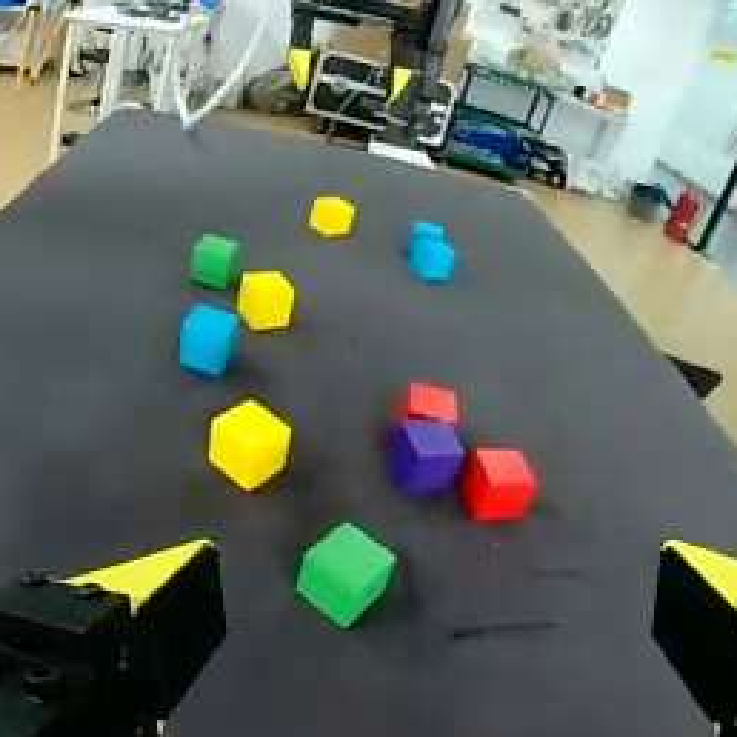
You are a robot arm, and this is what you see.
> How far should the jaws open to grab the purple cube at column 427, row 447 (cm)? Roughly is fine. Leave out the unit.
4
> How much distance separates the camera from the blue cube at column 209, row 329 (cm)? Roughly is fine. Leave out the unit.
35
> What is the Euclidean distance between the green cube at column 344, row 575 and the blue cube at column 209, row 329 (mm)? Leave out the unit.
186
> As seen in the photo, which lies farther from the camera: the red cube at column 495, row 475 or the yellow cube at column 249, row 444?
red cube
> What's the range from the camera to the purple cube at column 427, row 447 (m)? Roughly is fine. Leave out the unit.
0.33
